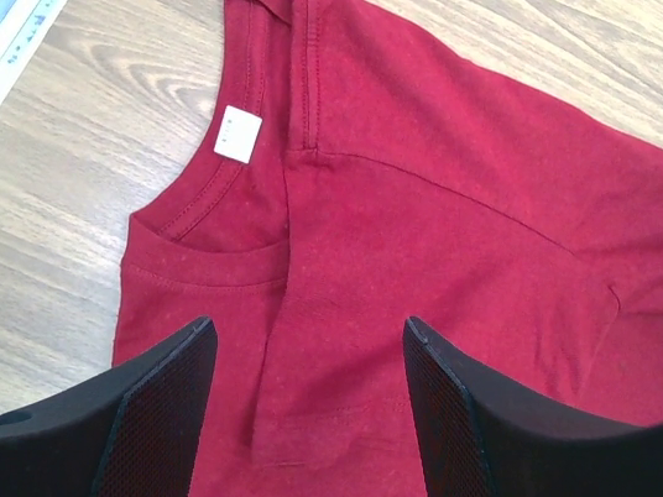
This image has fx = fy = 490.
<question>Is the spot at 55,35 nearer the camera than the spot at 197,412, or is it the reverse?</question>
<answer>spot at 197,412</answer>
<question>Farther one, the spot at 621,441 or the spot at 95,302?</question>
<answer>spot at 95,302</answer>
<question>Range to the spot at 537,352 in centimeters? Just the number.</question>
<answer>28.8</answer>
<question>please estimate depth for the spot at 99,167
Answer in centimeters. Just the number.</question>
<answer>26.1</answer>
